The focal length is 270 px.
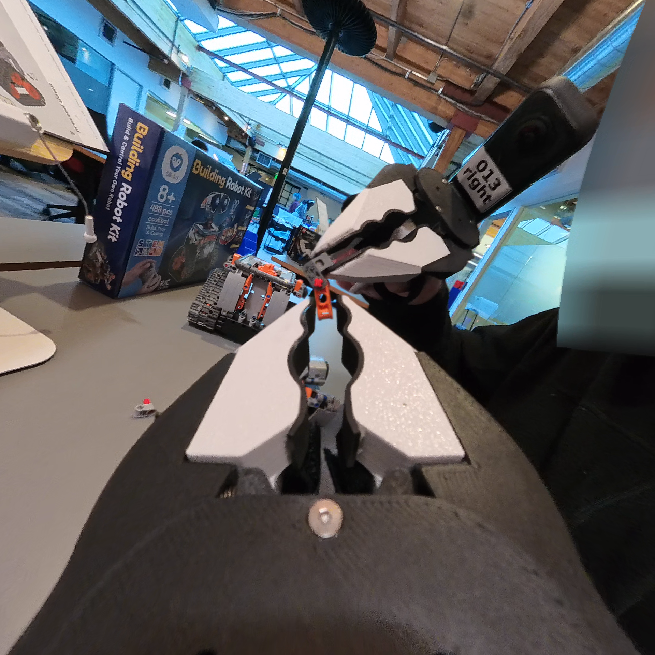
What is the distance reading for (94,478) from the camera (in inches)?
7.00

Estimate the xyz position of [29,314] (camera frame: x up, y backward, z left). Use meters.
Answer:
(0.013, -0.279, 0.302)

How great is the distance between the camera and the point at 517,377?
34.7 centimetres

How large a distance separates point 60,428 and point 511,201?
526.4 centimetres

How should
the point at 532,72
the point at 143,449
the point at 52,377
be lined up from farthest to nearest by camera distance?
the point at 532,72
the point at 52,377
the point at 143,449

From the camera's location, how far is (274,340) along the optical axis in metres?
0.101

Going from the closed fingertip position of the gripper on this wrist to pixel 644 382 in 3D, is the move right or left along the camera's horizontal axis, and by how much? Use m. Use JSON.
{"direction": "right", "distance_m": 0.274}

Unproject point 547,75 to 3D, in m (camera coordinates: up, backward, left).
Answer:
(2.741, -2.986, -2.385)

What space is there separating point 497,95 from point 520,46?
3.134 ft

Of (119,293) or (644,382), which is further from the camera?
(119,293)

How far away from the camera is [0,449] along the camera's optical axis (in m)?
0.169

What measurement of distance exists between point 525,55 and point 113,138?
171.61 inches

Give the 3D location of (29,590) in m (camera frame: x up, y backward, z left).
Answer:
(-0.121, -0.127, 0.137)

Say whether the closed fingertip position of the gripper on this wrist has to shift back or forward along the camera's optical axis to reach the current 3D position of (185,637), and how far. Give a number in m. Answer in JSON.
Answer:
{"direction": "back", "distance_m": 0.114}

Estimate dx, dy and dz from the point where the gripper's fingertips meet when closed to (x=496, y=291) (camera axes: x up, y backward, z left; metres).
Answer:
(0.506, -3.789, -2.419)

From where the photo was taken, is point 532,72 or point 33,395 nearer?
point 33,395

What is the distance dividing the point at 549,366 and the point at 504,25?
417.0 cm

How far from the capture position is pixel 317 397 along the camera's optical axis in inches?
11.98

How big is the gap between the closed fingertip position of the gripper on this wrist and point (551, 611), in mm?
130

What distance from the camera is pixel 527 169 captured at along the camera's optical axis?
0.184m

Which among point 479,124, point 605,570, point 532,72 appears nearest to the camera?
point 605,570

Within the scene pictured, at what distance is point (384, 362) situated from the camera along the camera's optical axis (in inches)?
3.56

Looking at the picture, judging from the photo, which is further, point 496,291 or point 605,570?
point 496,291

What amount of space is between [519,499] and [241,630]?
54mm

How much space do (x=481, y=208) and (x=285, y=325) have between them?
0.676 feet

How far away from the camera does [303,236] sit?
212.2cm

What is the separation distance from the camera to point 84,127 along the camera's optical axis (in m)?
0.290
